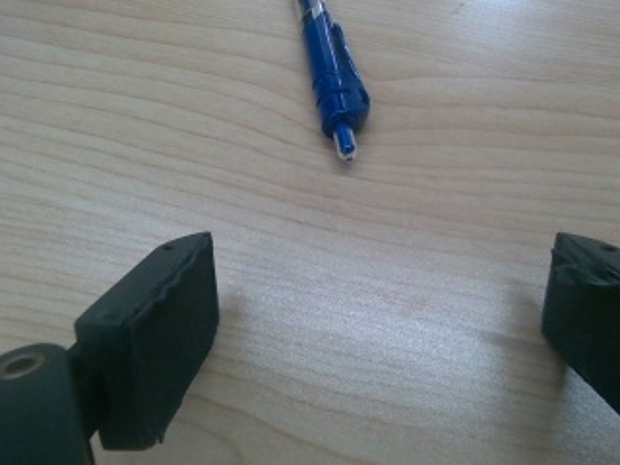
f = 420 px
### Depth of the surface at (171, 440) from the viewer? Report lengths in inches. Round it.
roughly 4 inches

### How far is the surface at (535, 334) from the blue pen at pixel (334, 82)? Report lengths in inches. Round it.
roughly 4 inches

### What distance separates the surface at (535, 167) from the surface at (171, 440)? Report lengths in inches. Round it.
roughly 5 inches

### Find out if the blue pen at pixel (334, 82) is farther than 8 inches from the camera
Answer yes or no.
no

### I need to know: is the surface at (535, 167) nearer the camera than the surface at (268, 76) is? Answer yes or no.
yes

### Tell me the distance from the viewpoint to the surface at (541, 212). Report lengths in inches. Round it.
roughly 4 inches

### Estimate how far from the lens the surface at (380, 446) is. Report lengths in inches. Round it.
roughly 4 inches

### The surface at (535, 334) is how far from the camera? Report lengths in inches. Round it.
roughly 4 inches

